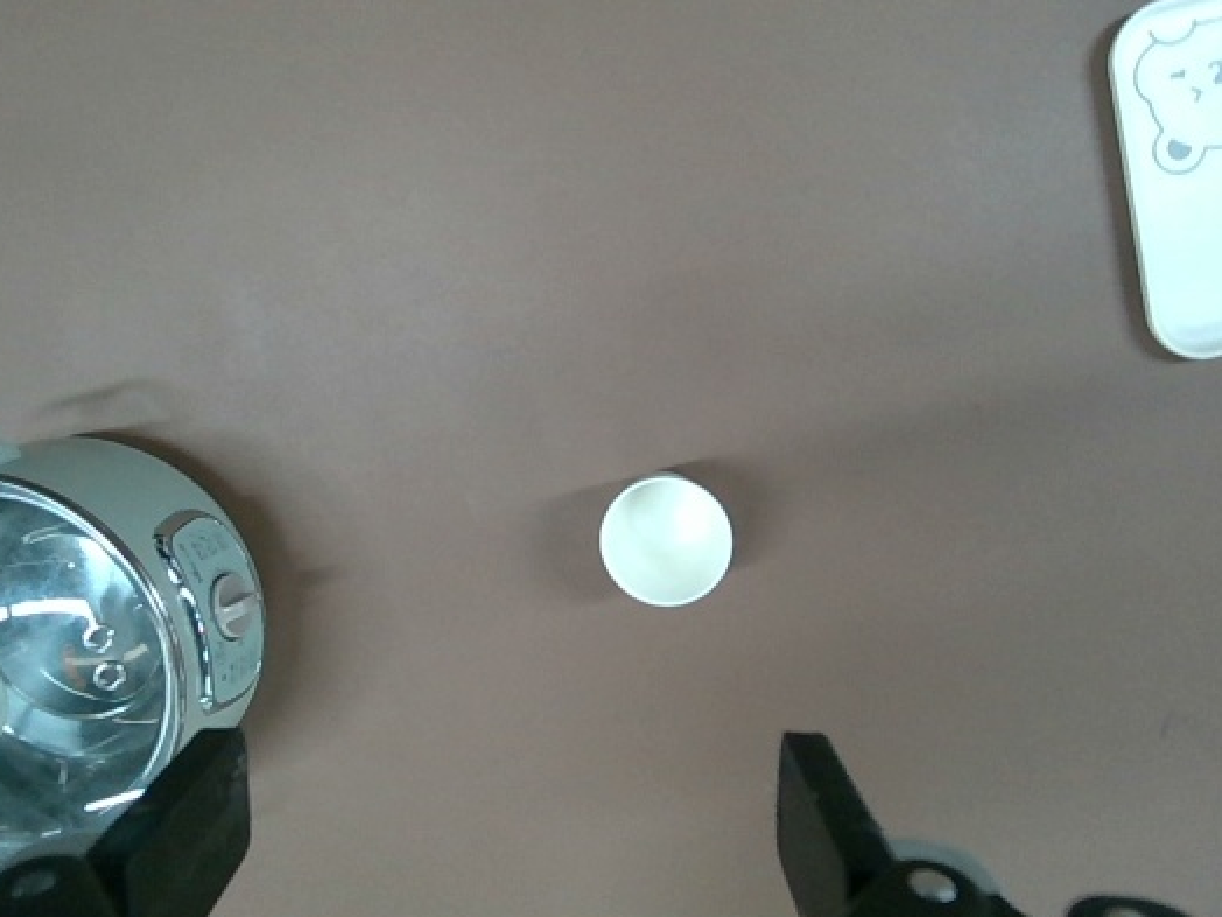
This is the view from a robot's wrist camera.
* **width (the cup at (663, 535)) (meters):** 0.078
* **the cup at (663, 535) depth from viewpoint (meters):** 0.549
